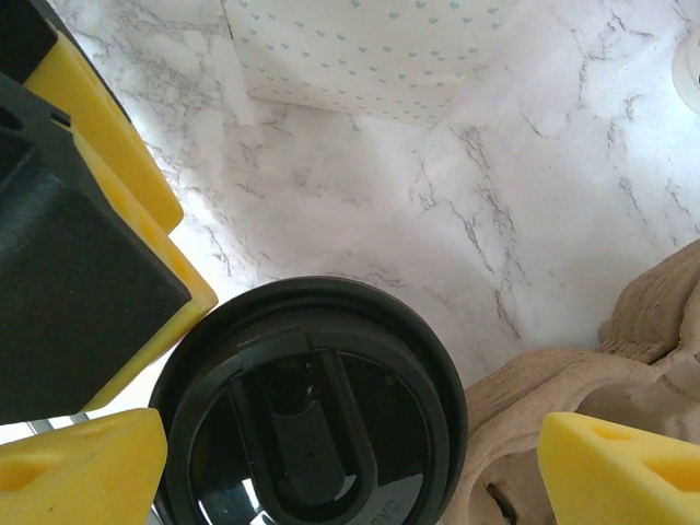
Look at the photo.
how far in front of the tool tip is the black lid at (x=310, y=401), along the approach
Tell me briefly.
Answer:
About 1.9 centimeters along the axis.
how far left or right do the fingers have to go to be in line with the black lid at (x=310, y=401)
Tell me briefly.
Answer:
About 1.1 centimeters left, I think.
